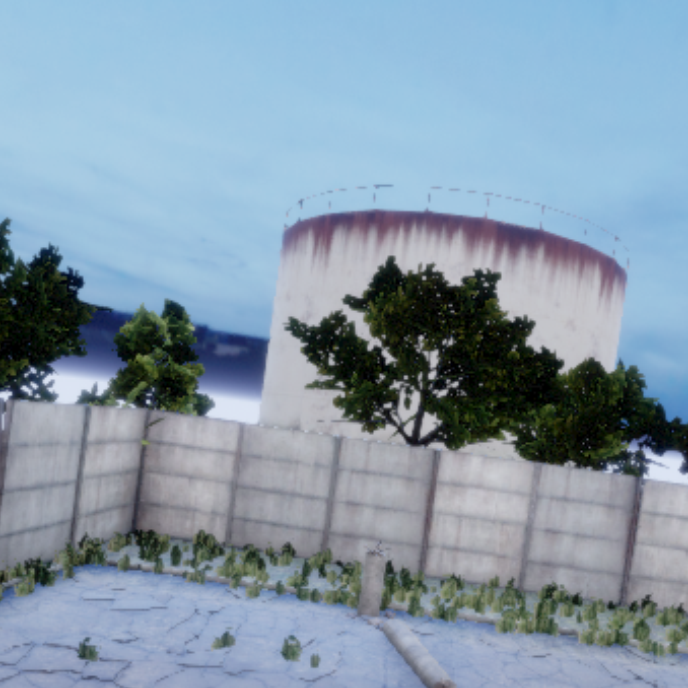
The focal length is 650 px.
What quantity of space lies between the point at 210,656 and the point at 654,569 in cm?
1294

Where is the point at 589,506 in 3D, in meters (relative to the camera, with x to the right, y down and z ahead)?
(7.06, 4.72, 17.59)

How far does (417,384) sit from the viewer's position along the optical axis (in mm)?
19911

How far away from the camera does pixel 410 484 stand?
18.3 m

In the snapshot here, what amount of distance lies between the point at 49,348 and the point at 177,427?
4.00 metres

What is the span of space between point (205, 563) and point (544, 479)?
966 cm

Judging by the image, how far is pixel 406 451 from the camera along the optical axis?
1838 cm

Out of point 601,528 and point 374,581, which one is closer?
point 374,581

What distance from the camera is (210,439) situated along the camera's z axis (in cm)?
1943

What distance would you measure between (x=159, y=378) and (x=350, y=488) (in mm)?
6930

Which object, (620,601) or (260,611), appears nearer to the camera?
(260,611)

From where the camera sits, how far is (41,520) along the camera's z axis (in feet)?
48.8

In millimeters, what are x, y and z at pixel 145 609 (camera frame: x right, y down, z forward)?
(-3851, 5257, 12374)

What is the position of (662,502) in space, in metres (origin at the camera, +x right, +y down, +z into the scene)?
(8.99, 4.51, 17.12)

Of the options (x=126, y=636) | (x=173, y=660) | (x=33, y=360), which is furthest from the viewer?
(x=33, y=360)

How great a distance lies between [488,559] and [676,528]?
537cm

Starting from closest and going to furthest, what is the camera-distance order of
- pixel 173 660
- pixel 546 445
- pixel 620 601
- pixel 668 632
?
pixel 173 660 → pixel 668 632 → pixel 620 601 → pixel 546 445

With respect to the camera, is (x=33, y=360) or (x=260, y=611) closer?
(x=260, y=611)

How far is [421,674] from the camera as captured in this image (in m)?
10.1

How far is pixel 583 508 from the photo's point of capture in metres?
17.6

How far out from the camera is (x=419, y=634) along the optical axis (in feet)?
42.1

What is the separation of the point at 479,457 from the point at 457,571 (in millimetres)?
3371

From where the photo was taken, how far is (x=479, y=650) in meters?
12.2
